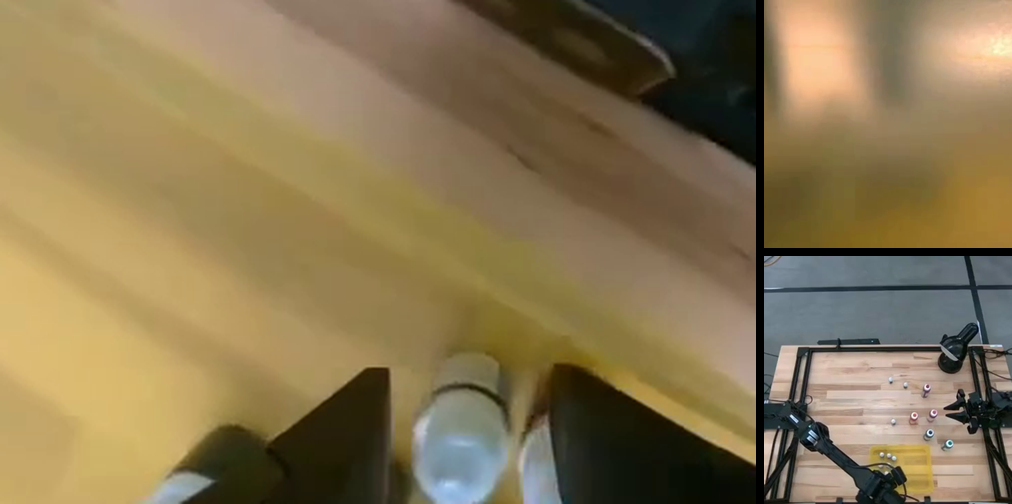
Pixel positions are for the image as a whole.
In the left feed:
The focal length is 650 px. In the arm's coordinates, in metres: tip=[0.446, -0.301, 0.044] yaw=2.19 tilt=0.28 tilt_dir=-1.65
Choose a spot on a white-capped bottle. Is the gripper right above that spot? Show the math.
White-capped bottle: pixel (460, 443)
Going straight down, the gripper lands at: (495, 349)
Error right in the picture ≈ -0.003 m
Error up in the picture ≈ -0.010 m
Picture right, in the arm's axes = (cos(yaw), sin(yaw)) = (cos(2.19), sin(2.19)) = (-0.580, 0.814)
Picture up, in the arm's axes = (-sin(yaw), cos(yaw)) = (-0.814, -0.580)
Move = error right · picture right + error up · picture up = -0.003 · (-0.580, 0.814) + (-0.010) · (-0.814, -0.580) = (0.010, 0.003) m
Target = tip + move = (0.446, -0.301) + (0.010, 0.003) = (0.456, -0.298) m
Distance to move = √(0.010² + 0.003²) = 0.010 m
Lined up (within 0.02 m)? 0.010 < 0.02, so yes
